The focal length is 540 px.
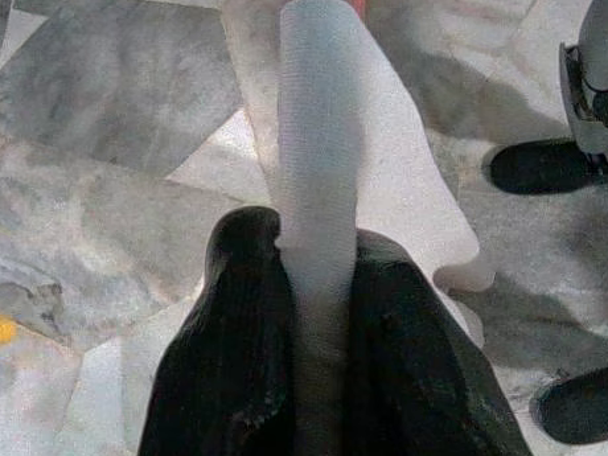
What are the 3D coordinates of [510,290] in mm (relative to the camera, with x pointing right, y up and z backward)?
(260, -78, -691)

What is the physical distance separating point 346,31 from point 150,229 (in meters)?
0.800

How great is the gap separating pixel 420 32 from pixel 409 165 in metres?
0.743

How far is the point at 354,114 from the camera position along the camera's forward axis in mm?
82

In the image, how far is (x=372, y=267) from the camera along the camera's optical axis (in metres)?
0.074

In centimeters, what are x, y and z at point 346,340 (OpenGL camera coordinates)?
(0.6, -1.5, -7.3)

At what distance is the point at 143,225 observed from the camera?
0.845 metres

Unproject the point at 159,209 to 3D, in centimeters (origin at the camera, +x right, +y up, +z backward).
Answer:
(-23.5, 3.0, -84.3)

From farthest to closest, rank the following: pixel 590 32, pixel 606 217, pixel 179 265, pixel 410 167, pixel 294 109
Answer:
1. pixel 179 265
2. pixel 606 217
3. pixel 590 32
4. pixel 410 167
5. pixel 294 109

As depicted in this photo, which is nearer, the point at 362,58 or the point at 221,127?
the point at 362,58

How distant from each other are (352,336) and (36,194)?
0.968 meters

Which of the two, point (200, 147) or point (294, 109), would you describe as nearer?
point (294, 109)

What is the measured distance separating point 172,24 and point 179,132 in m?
0.208

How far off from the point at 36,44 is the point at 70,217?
36.6 cm

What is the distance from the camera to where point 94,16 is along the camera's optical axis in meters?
0.949

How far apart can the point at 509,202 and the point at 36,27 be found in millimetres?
905

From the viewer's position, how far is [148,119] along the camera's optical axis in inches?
34.63

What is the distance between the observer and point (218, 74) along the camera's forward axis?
863 millimetres

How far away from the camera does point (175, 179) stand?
33.33 inches

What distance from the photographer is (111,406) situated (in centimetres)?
80.2

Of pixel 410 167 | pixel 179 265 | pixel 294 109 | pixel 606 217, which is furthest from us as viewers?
pixel 179 265

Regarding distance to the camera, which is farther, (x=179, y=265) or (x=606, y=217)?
(x=179, y=265)

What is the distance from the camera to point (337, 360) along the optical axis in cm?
7.3
